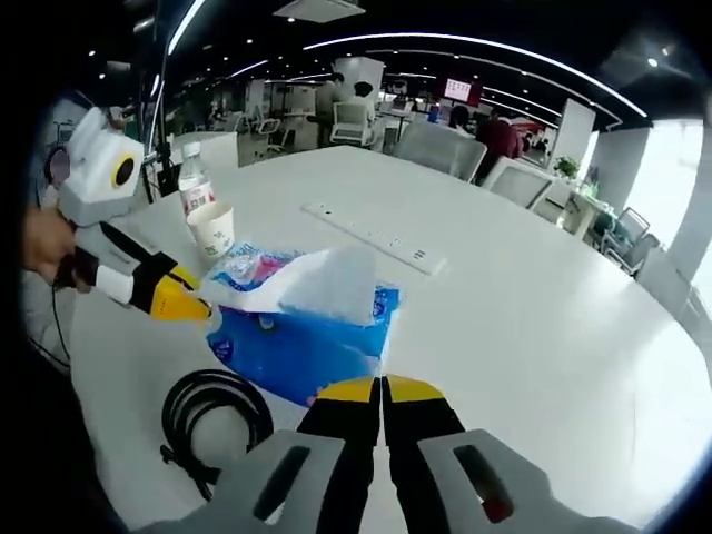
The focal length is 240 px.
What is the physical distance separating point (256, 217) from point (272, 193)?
0.127 m

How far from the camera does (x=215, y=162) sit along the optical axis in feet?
4.775

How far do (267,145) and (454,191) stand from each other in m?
4.154

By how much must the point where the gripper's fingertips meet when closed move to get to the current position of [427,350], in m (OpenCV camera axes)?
(0.048, 0.034, 0.122)

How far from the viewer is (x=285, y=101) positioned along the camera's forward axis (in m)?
4.027

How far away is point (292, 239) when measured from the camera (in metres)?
0.374

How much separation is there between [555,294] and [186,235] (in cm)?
73.3

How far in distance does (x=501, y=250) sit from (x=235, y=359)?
0.488 metres

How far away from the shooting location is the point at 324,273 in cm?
14.0

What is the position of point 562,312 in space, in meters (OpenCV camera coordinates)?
(0.341, 0.074, 0.325)

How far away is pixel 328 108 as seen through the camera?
244.3cm

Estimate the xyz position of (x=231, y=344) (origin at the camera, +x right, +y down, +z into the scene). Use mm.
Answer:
(-105, 54, 146)

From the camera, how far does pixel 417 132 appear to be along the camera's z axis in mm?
980

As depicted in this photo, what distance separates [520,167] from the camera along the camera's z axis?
2.441 ft

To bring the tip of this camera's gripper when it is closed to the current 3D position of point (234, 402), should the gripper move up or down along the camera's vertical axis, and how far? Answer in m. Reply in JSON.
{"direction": "down", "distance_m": 0.063}

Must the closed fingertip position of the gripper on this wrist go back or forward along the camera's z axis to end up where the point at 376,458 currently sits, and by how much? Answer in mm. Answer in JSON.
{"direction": "forward", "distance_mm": 26}

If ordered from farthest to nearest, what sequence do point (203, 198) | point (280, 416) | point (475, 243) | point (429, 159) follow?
1. point (429, 159)
2. point (475, 243)
3. point (203, 198)
4. point (280, 416)

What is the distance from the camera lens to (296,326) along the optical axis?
0.460ft

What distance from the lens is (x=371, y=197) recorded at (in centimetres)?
54.4

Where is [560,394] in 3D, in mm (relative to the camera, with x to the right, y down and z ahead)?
(243, 161, 205)

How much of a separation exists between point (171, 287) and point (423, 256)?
1.138 feet

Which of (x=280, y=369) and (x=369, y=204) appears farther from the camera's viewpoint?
(x=369, y=204)

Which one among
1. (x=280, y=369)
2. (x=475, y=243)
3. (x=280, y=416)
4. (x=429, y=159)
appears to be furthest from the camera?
(x=429, y=159)

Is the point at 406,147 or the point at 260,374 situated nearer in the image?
the point at 260,374

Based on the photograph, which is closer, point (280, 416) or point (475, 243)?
point (280, 416)

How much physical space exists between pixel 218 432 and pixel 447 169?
1.059 metres

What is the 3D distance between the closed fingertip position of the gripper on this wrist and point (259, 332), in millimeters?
92
